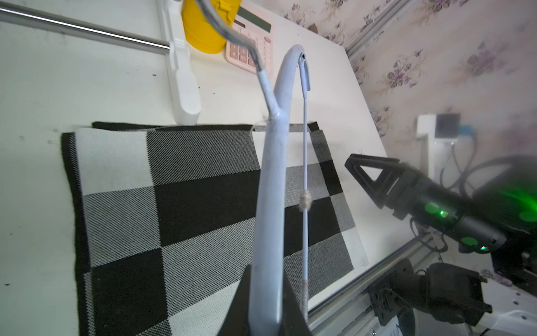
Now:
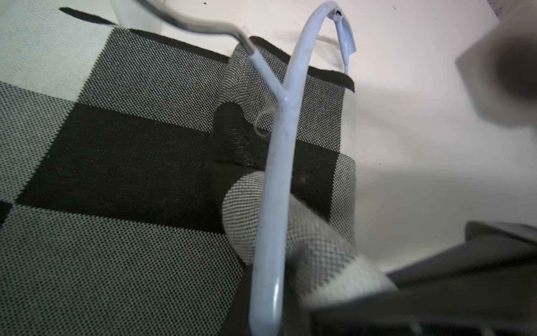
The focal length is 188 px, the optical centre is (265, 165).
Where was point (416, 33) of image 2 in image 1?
[320, 98]
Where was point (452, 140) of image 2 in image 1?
[338, 160]
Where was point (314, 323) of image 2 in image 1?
on the gripper
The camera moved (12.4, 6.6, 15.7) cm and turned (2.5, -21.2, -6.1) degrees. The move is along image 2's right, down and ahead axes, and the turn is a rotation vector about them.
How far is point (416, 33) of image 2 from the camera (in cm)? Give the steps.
Match in image 1: (320, 98)
Lens distortion: small, but non-square pixels can throw off triangulation
Depth by eye ≈ 30.5 cm
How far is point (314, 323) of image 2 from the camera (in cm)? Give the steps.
Match in image 1: it moves with the camera, so can't triangulate
Depth by eye ≈ 6.8 cm
